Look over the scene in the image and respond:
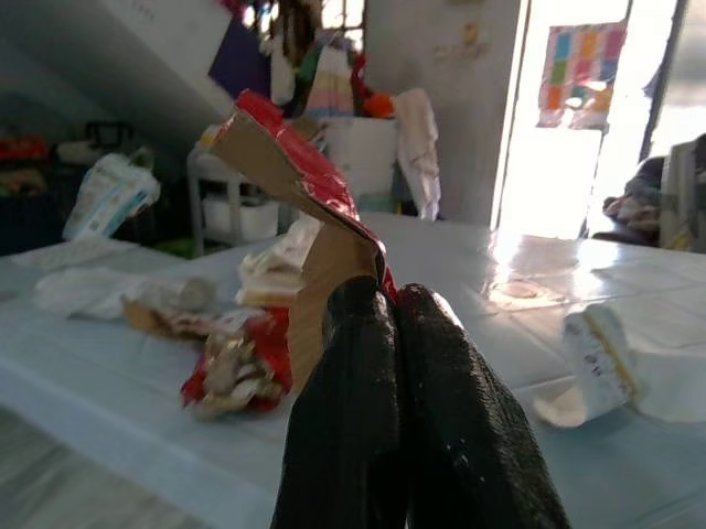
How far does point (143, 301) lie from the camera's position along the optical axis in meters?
0.368

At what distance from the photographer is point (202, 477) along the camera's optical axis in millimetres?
224

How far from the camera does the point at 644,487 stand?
231 mm

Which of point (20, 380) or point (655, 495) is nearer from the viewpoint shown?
point (655, 495)

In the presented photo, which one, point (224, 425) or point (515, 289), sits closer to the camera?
point (224, 425)

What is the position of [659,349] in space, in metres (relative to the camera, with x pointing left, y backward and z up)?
(-0.262, -0.386, -0.074)

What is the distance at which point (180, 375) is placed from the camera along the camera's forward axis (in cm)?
30.6

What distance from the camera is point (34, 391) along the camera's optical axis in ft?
0.952

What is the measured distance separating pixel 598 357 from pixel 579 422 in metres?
0.046

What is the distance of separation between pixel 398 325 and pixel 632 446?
0.255 metres

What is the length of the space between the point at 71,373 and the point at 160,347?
59mm

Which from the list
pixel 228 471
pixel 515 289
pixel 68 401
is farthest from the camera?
pixel 515 289

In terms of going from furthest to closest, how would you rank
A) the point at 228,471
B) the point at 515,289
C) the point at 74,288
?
the point at 515,289, the point at 74,288, the point at 228,471

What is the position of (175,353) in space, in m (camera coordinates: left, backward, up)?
(0.135, -0.335, -0.067)

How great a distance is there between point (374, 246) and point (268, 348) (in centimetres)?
19.3

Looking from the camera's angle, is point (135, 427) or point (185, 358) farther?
point (185, 358)

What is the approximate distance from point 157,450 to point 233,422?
4.2 cm

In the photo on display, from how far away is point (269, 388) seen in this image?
0.272 metres

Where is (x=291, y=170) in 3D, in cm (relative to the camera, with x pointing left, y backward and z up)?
(1.5, -10.8, 2.3)

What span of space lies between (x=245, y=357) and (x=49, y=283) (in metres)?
0.265

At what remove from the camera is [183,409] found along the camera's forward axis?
26.9cm

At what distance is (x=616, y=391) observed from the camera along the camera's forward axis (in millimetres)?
278

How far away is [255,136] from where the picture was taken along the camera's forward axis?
10.7 centimetres
